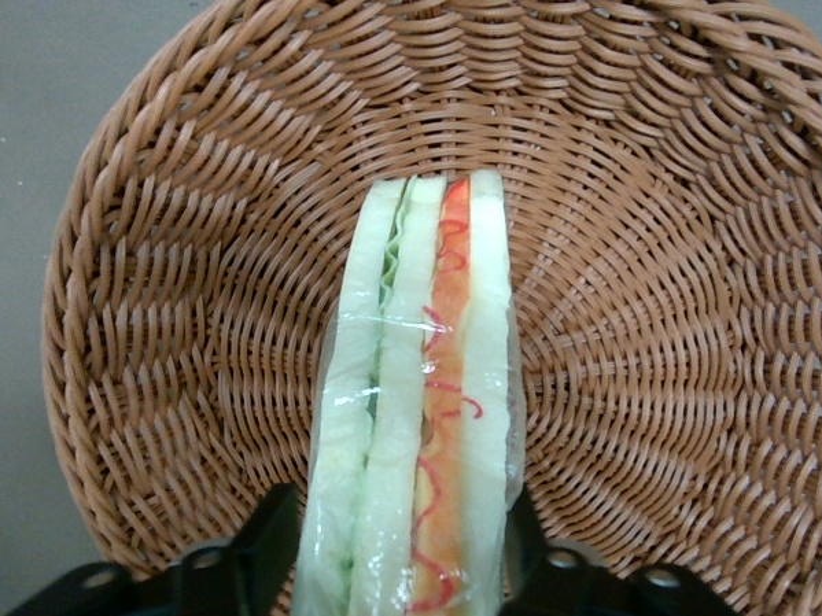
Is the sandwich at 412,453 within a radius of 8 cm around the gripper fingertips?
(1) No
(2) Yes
(2) Yes
